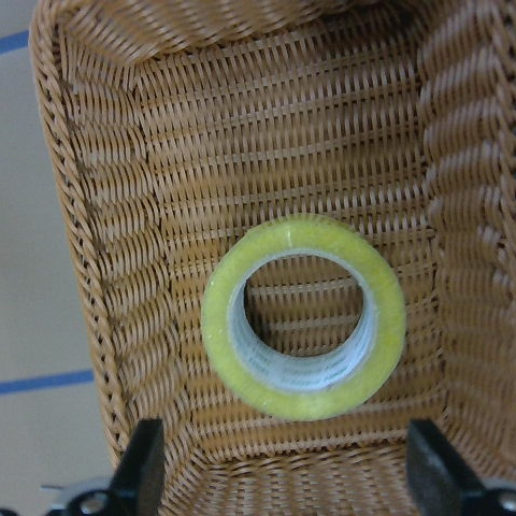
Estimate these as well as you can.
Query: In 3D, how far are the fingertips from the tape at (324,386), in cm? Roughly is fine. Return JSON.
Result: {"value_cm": 13}
